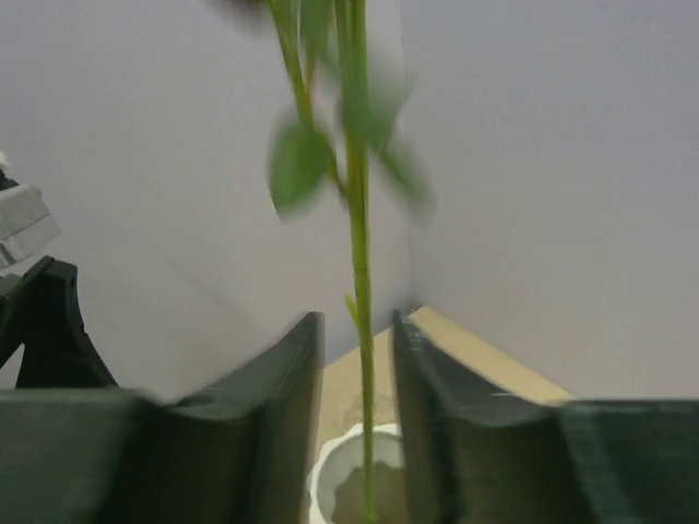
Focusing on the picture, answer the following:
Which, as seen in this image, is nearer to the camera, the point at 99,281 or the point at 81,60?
the point at 81,60

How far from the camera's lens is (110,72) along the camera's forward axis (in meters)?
0.36

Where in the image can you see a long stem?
(359, 273)

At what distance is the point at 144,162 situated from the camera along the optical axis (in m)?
0.40

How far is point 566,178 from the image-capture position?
43.2 cm

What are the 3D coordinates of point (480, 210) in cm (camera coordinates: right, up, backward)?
(15.2, 7.3, -53.5)

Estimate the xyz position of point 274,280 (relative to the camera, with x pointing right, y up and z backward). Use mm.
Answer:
(-106, -14, -546)

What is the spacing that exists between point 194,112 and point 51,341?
0.846 ft

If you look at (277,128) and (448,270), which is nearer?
(277,128)

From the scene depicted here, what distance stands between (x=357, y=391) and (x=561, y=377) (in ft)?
0.84

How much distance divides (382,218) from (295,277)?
0.512ft

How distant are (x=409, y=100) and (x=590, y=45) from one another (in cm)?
23.4

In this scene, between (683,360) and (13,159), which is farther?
(683,360)

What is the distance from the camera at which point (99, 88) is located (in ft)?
1.19

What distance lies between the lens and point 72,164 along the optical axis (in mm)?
371

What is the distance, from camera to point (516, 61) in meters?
0.43

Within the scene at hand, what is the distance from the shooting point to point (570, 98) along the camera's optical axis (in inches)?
15.75

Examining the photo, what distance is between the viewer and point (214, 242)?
478 mm
